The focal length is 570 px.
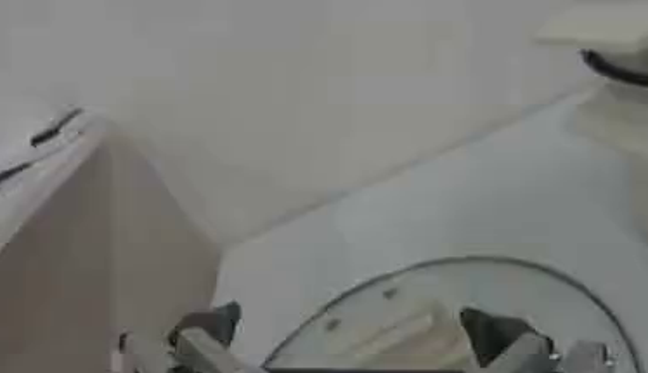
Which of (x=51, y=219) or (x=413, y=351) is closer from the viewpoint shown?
(x=413, y=351)

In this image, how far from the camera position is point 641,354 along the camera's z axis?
344mm

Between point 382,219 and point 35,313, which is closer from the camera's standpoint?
point 382,219

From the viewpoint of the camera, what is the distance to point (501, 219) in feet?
1.709

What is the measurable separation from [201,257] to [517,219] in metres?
0.396

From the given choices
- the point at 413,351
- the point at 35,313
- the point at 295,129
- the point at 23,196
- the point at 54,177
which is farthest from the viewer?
the point at 35,313

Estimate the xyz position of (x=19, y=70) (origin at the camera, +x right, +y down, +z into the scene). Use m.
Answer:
(-0.331, -0.126, 0.617)

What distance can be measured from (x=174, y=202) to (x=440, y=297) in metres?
0.368

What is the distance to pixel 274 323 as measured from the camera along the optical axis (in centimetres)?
54.0

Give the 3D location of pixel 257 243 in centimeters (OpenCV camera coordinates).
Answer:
(-8.1, 7.0, 70.1)

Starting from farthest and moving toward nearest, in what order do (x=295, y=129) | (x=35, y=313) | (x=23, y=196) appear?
1. (x=35, y=313)
2. (x=295, y=129)
3. (x=23, y=196)

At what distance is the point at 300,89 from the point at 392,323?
35.2 cm

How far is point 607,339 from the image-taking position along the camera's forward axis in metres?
0.362

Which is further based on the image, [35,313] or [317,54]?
[35,313]

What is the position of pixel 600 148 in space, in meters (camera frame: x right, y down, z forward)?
(0.266, -0.037, 0.548)

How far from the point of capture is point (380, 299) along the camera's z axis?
48.4 cm

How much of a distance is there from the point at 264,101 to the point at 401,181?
18.4 centimetres

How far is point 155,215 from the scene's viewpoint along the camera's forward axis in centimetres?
69.8

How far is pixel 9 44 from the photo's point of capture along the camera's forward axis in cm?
60.5

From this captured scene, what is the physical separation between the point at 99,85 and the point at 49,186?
170 millimetres

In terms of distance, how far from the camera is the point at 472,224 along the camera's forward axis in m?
0.534

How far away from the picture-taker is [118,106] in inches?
25.28

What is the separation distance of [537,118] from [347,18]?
0.246 meters
